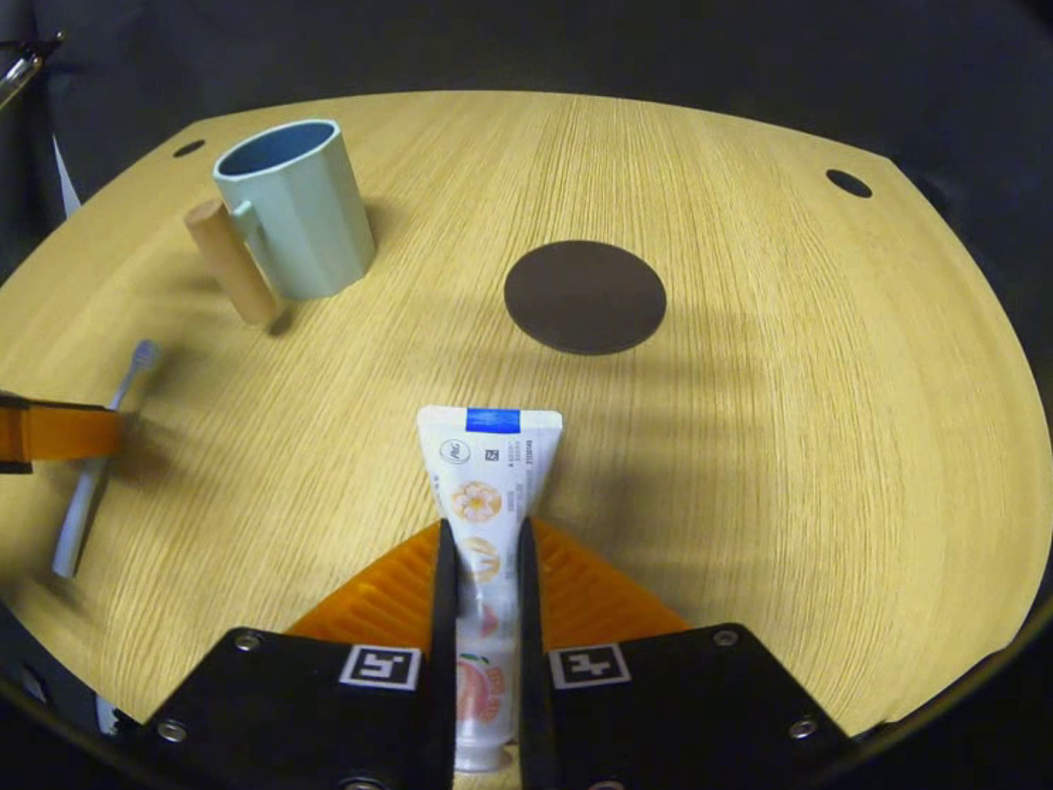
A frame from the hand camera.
The width across the dark round coaster @ x=585, y=293 works out to 0.09 m.
The segment joining the toothpaste @ x=491, y=446 and the cup @ x=283, y=227 has a length of 0.18 m.
Between the cup @ x=283, y=227 and the toothpaste @ x=491, y=446, the one lying at greater depth is the cup.
From where the picture was taken, the dark round coaster @ x=585, y=293 is about 0.26 m away.
